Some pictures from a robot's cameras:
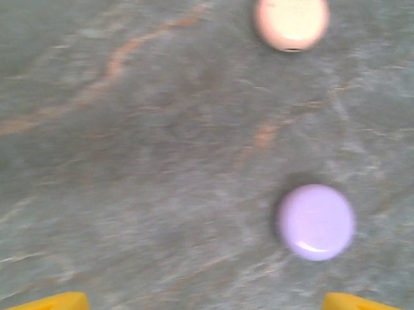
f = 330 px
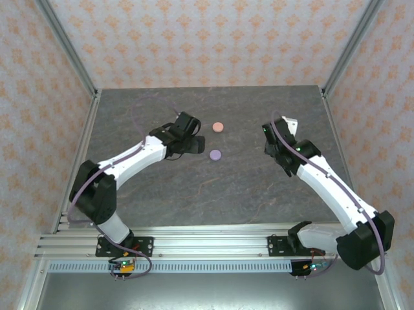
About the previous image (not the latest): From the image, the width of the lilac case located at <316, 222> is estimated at 1.9 inches.
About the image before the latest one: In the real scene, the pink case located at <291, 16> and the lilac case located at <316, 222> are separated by 5.5 inches, point to point.
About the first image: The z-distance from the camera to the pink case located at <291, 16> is 8.8 inches.
